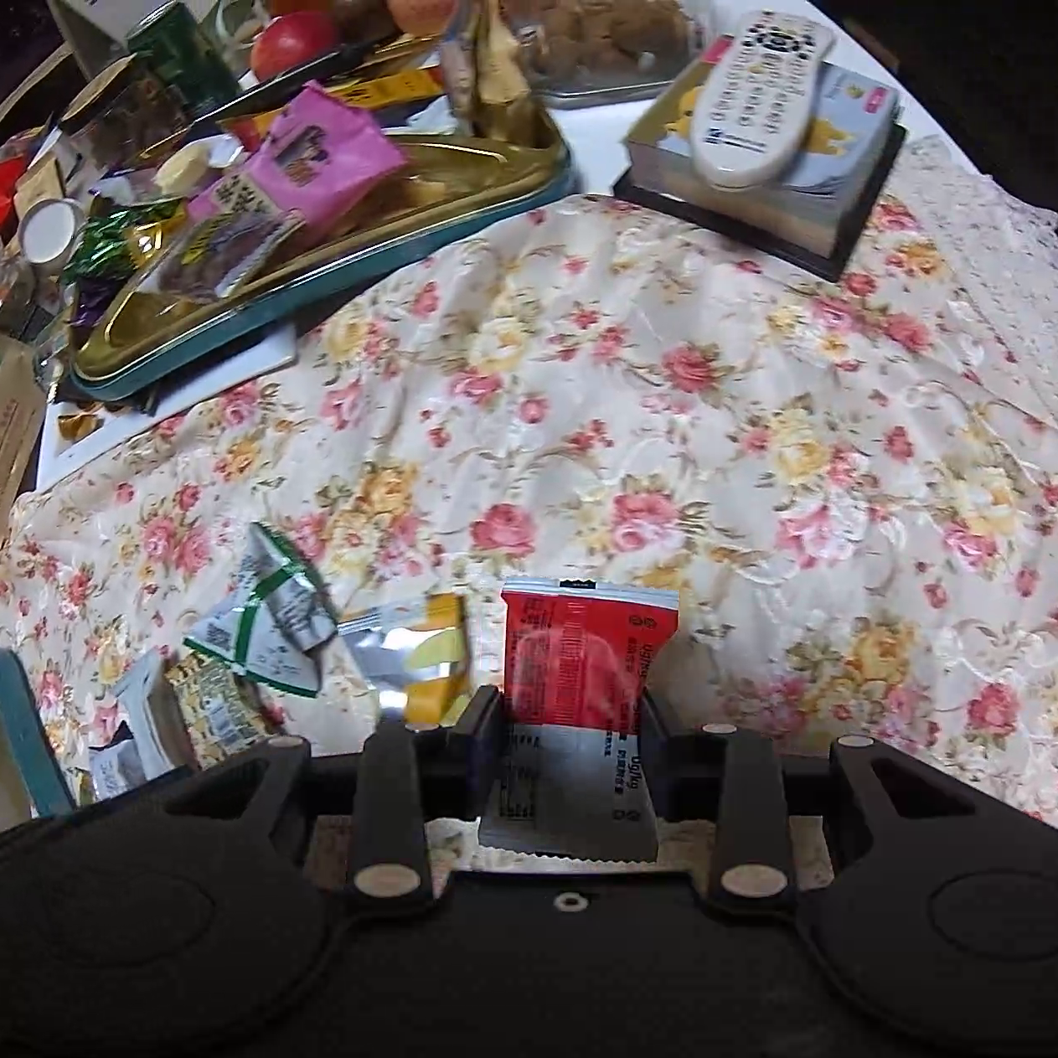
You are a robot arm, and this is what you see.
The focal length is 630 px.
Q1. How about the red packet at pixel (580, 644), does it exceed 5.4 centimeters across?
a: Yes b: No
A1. b

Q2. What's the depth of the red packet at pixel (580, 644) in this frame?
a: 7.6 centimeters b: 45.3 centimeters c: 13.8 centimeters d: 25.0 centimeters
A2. c

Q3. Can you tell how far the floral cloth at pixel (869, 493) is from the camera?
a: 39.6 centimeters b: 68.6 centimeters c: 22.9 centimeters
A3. c

